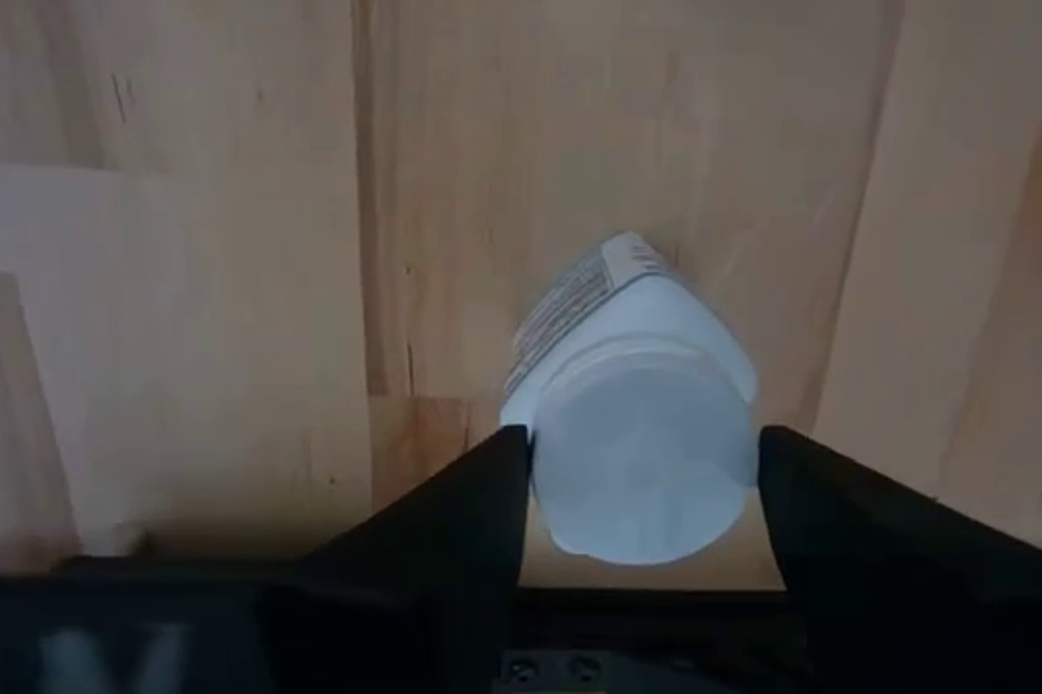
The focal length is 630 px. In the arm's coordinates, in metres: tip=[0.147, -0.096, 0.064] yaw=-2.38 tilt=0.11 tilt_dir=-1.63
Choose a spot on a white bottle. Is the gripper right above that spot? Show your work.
White bottle: pixel (634, 426)
Going straight down, the gripper lands at: (651, 459)
Offset right in the image: about -0.004 m
Offset up in the image: about 0.008 m
Image right, in the arm's axes = (cos(yaw), sin(yaw)) = (cos(-2.38), sin(-2.38)) = (-0.724, -0.690)
Image up, in the arm's axes = (-sin(yaw), cos(yaw)) = (0.690, -0.724)
Move = offset right * image right + offset up * image up = -0.004 * (-0.724, -0.690) + 0.008 * (0.690, -0.724) = (0.008, -0.003) m
New position = tip + move = (0.147, -0.096) + (0.008, -0.003) = (0.155, -0.099) m
Distance to move = sqrt(0.008^2 + (-0.003)^2) = 0.009 m
Lined up (within 0.02 m)? 0.009 < 0.02, so yes
